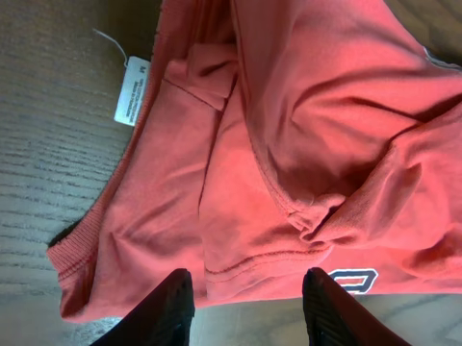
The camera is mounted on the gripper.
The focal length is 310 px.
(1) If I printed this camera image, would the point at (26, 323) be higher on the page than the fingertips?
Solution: No.
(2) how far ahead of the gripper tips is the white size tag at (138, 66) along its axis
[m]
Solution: Around 0.085 m forward.
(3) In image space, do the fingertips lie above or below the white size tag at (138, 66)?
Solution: In the picture, the fingertips are below the white size tag at (138, 66).
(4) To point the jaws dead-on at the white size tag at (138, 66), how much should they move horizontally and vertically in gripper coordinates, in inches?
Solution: You'd move 2.1 in to the left and 2.1 in up.
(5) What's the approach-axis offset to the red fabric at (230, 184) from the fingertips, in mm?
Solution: Roughly 79 mm.
